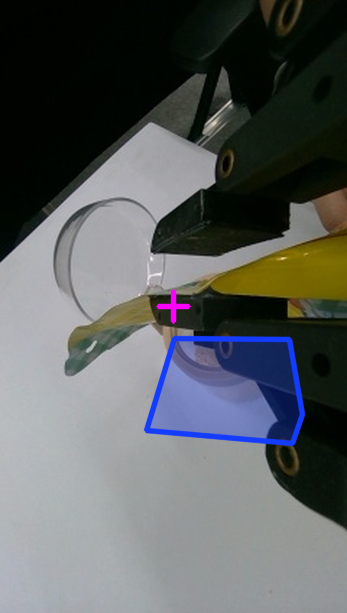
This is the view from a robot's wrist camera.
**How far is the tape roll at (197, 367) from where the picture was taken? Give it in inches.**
8.1 in

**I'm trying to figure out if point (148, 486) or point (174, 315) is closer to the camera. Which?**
point (174, 315)

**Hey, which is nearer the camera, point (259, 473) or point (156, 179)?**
point (259, 473)

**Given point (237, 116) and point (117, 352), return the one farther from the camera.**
point (237, 116)

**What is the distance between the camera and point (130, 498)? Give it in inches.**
10.8 in

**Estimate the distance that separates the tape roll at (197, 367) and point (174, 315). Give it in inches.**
4.6 in

